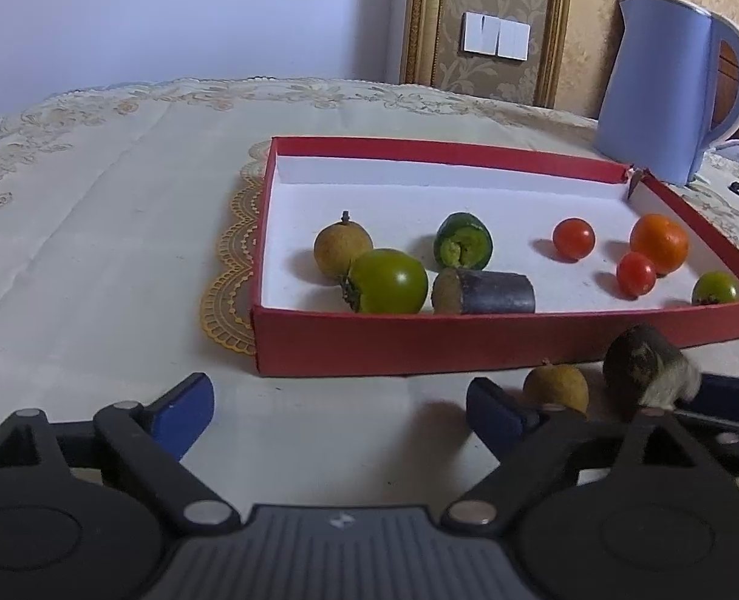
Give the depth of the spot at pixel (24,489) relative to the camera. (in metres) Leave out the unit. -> 0.054
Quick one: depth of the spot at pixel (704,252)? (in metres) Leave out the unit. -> 0.277
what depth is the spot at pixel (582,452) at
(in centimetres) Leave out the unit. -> 8.2
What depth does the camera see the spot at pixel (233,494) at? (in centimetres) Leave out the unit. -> 12.9
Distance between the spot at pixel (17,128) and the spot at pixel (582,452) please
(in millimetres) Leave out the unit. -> 635
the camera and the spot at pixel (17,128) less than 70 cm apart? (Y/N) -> Y
